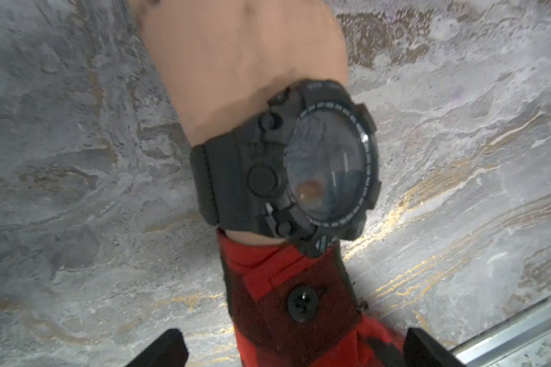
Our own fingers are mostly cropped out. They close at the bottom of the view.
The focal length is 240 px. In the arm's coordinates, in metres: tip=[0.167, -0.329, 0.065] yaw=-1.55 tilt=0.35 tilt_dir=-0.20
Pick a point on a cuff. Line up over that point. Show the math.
Cuff: at (291, 286)
Where the gripper would land: (295, 344)
Error right in the picture ~ -0.002 m
Error up in the picture ~ 0.023 m
Picture right, in the arm's axes = (cos(yaw), sin(yaw)) = (cos(-1.55), sin(-1.55)) = (0.021, -1.000)
Picture up, in the arm's axes = (-sin(yaw), cos(yaw)) = (1.000, 0.021)
Move = error right * picture right + error up * picture up = -0.002 * (0.021, -1.000) + 0.023 * (1.000, 0.021) = (0.023, 0.002) m
Target = tip + move = (0.167, -0.329) + (0.023, 0.002) = (0.190, -0.327) m
Length of the move = sqrt(0.023**2 + 0.002**2) = 0.023 m
Lined up to begin with (within 0.02 m)? 0.023 >= 0.02, so no
